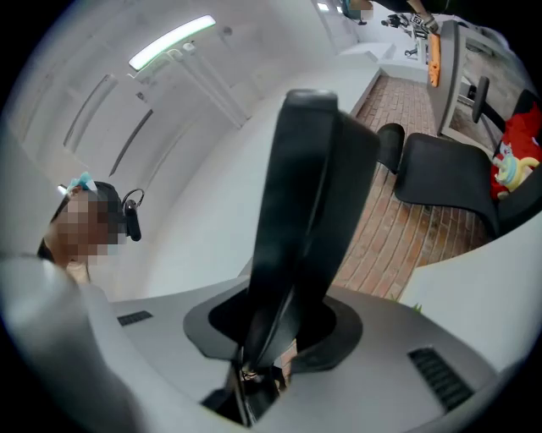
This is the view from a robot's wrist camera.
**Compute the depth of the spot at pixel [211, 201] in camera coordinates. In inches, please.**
43.6

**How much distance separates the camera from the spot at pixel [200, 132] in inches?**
58.9

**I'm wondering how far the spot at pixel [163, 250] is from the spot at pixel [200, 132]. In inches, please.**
67.4

